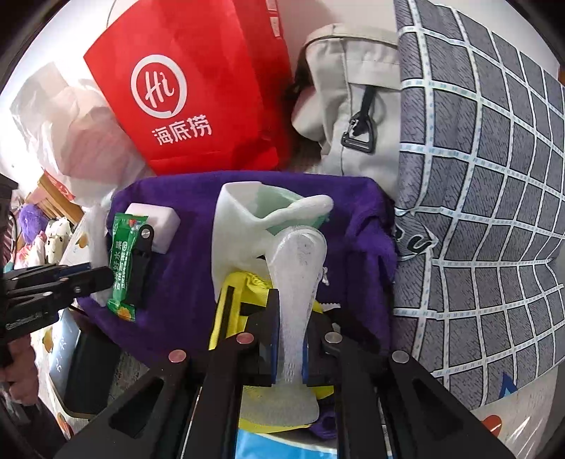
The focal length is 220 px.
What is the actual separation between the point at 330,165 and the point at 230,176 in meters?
0.110

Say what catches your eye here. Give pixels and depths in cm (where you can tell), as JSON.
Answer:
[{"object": "white sponge block", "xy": [154, 226], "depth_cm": 21.0}, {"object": "clear foam net sleeve", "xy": [298, 279]}, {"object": "grey checked cushion", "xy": [487, 198]}, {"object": "grey backpack", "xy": [353, 99], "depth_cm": 16.1}, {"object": "dark booklet", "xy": [81, 367]}]

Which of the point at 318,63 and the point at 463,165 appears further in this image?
the point at 318,63

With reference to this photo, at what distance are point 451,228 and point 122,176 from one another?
437mm

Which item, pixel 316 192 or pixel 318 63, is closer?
pixel 318 63

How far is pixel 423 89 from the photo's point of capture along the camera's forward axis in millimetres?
86

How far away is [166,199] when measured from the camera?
264 mm

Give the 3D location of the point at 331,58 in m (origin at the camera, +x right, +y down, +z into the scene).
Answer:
(0.039, -0.160, 0.139)

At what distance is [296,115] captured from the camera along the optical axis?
8.24 inches

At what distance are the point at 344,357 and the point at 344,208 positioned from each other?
150mm

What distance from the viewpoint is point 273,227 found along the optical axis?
14.1 centimetres

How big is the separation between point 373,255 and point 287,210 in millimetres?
71

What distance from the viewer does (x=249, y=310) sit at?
5.52 inches

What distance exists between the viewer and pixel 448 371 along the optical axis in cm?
10.1

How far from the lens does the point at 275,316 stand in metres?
0.095

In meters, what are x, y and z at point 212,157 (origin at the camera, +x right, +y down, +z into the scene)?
(-0.092, -0.102, 0.243)

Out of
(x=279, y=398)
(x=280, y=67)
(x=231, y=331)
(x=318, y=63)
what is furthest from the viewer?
(x=280, y=67)

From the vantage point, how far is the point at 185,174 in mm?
249
